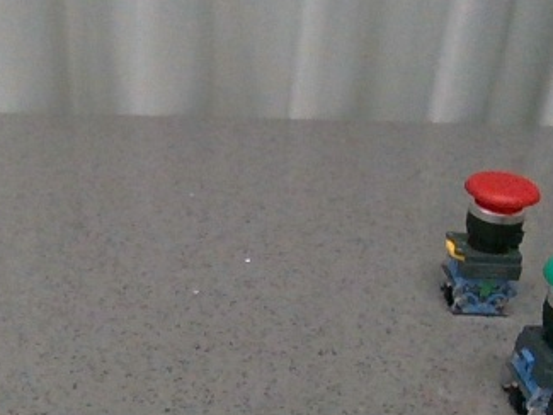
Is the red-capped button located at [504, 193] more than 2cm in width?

Yes

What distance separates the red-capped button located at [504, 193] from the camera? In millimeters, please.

351mm

